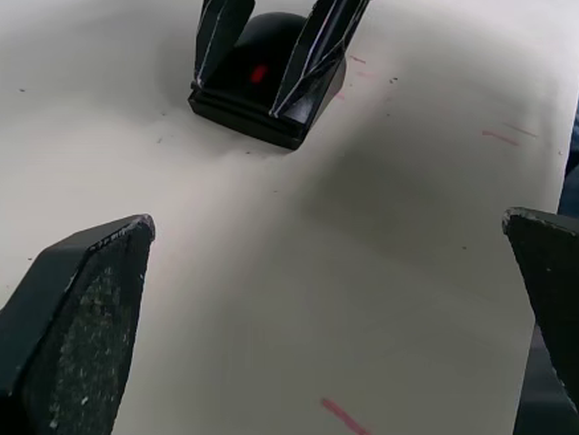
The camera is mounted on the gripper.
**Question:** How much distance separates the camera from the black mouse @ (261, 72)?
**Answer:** roughly 23.9 cm

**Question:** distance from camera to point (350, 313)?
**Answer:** roughly 17.9 cm

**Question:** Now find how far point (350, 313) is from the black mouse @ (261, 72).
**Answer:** roughly 12.2 cm

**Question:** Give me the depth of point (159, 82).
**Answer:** roughly 25.7 cm

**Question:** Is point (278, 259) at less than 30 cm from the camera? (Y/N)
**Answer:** Y

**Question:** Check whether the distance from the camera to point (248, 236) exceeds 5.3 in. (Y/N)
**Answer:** Y

